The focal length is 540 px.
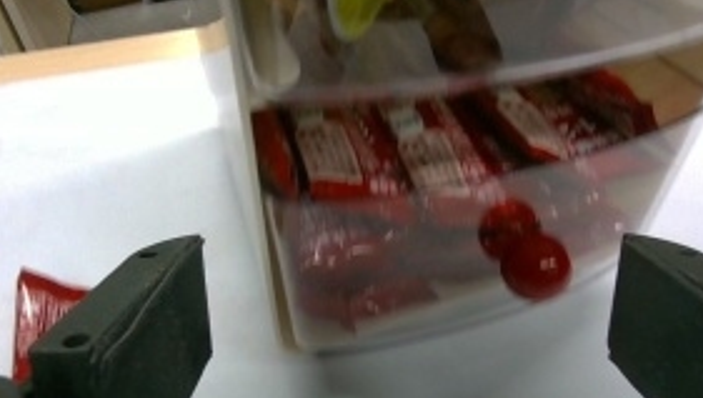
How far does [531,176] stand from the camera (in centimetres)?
14.0

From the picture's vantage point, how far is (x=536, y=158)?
0.466 feet

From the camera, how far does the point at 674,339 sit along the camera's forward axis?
3.12 inches

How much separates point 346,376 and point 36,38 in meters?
1.666

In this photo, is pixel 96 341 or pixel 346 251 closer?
pixel 96 341

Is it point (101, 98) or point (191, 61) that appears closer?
point (101, 98)

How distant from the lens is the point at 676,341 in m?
0.079

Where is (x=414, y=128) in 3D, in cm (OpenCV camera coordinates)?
(1.7, -1.9, 15.1)

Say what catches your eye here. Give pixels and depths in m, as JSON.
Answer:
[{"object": "single red packet", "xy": [36, 311], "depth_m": 0.174}, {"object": "red round knob", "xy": [534, 266], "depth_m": 0.127}, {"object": "container", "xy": [464, 113], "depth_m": 0.154}]

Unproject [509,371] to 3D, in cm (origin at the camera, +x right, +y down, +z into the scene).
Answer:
(5.1, 5.6, 17.2)

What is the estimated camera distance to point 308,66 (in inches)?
4.03

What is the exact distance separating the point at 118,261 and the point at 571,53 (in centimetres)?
17.9

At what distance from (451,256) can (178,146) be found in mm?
167

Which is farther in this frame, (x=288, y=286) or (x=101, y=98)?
(x=101, y=98)

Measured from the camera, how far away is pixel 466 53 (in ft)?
0.349

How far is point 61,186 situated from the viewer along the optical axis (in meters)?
0.247

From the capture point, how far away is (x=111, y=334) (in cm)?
6.9

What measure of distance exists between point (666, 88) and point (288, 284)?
0.374 feet
